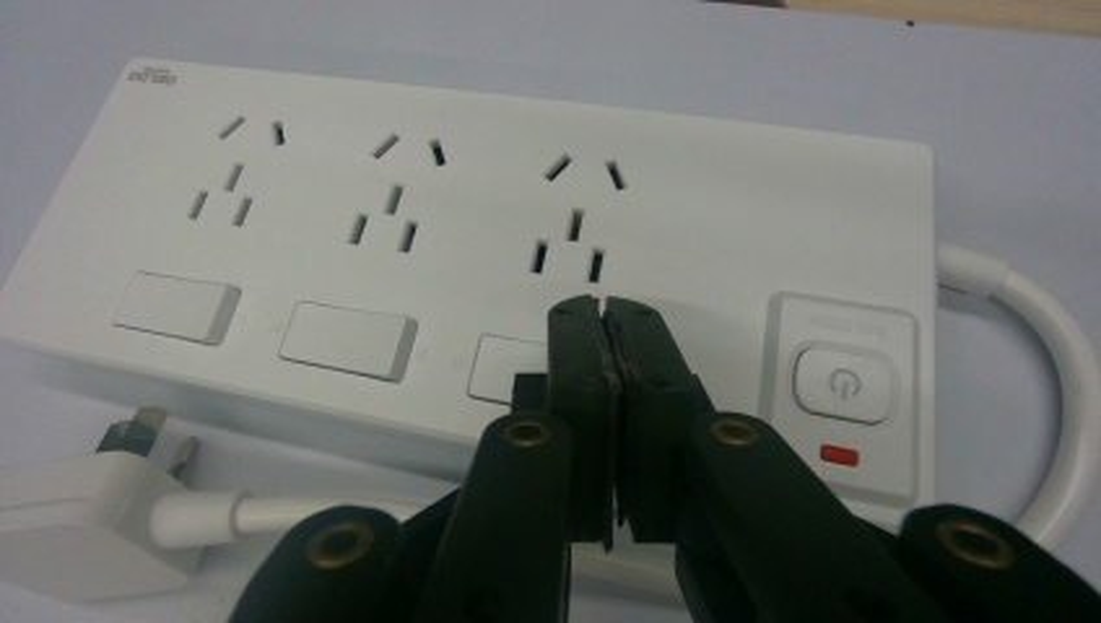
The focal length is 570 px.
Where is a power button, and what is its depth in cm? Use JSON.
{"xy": [842, 377], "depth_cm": 10.9}
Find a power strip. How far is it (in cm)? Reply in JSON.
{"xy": [315, 240], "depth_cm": 13.3}
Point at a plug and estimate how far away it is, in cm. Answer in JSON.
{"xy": [81, 551], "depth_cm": 11.1}
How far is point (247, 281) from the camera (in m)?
0.131
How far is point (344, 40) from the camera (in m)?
0.188
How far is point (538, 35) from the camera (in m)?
0.180
